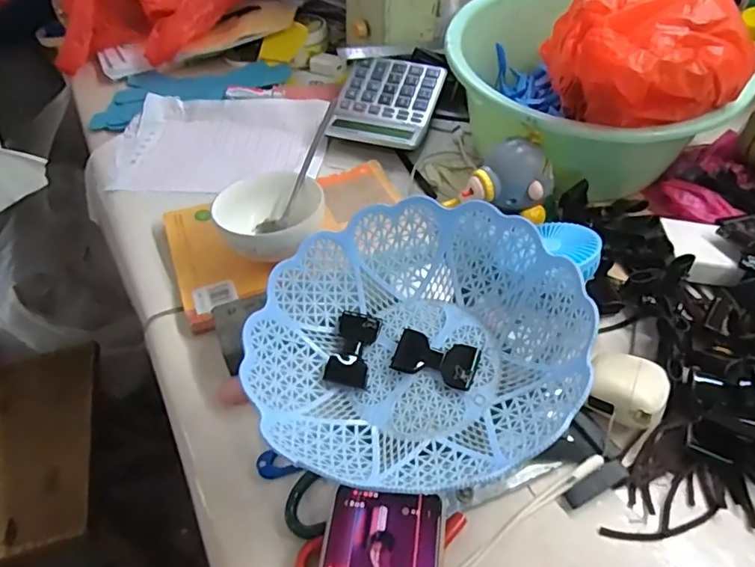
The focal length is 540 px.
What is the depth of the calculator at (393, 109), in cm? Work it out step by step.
Edge pixels: (338, 93), (434, 110)
True span ≈ 13.1 cm
Span in the image = √((434 - 338)² + (110 - 93)²) = 97 px
Depth = focal length × true span / span in the image = 540 × 13.1 / 97 = 72.9 cm
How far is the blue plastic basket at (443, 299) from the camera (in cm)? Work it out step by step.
Edge pixels: (243, 336), (596, 336)
True span ≈ 27.6 cm
Span in the image = 596 - 243 = 353 px
Depth = focal length × true span / span in the image = 540 × 27.6 / 353 = 42.2 cm
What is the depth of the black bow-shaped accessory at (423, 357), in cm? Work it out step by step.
Edge pixels: (396, 347), (475, 371)
True span ≈ 6.6 cm
Span in the image = √((475 - 396)² + (371 - 347)²) = 83 px
Depth = focal length × true span / span in the image = 540 × 6.6 / 83 = 42.9 cm
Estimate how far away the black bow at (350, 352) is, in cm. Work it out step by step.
Edge pixels: (359, 313), (342, 386)
True span ≈ 6.2 cm
Span in the image = √((359 - 342)² + (386 - 313)²) = 75 px
Depth = focal length × true span / span in the image = 540 × 6.2 / 75 = 44.6 cm
